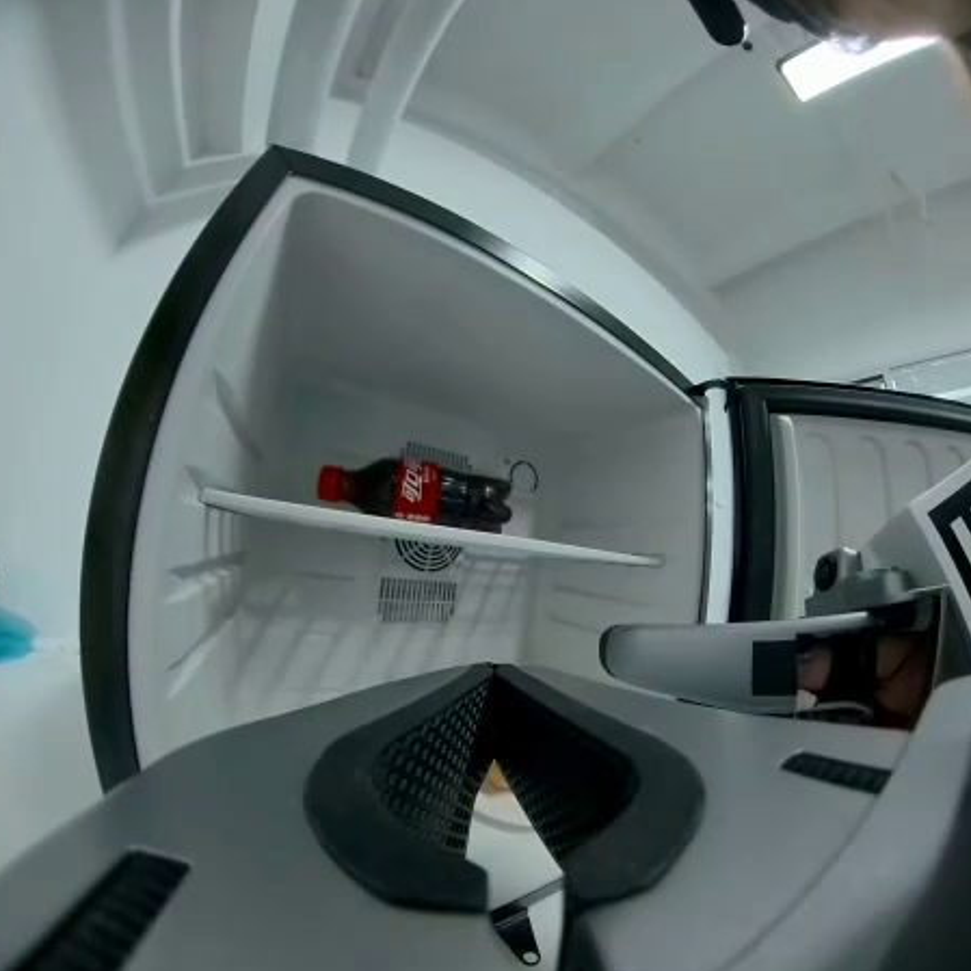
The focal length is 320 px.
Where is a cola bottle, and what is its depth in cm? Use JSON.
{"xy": [394, 485], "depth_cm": 24.0}
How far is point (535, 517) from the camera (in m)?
0.44
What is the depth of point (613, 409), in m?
0.32
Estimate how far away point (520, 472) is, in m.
0.43
